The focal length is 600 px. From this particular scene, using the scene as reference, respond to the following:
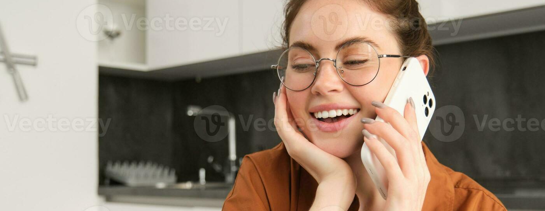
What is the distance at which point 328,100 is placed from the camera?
1018 millimetres

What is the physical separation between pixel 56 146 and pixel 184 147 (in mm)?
867

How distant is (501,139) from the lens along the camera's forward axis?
84.8 inches

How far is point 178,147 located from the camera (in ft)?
10.6

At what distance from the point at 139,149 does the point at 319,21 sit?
88.7 inches

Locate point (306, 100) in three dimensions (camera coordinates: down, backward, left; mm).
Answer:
(-9, -1055, -61)

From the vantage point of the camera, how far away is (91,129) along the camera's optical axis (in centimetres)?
256

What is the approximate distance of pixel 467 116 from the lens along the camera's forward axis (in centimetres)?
223

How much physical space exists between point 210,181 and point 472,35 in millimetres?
1490

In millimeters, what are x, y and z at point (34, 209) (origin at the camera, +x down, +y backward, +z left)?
(404, -2350, 923)

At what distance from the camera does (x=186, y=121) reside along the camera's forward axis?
10.5ft

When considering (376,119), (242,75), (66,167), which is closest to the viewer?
(376,119)

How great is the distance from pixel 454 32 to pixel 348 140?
1.27m

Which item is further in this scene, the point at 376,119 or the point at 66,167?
the point at 66,167

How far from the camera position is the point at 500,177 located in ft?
7.02

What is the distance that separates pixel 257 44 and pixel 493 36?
905mm

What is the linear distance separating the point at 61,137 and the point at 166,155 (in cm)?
85

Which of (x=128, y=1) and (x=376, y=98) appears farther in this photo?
(x=128, y=1)

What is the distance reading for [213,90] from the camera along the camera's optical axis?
3.09m

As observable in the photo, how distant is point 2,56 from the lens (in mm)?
2295

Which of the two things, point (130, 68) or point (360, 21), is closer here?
point (360, 21)

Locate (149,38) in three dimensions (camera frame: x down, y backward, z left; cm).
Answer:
(-32, -288, 59)

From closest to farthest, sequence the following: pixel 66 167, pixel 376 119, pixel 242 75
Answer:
pixel 376 119
pixel 66 167
pixel 242 75
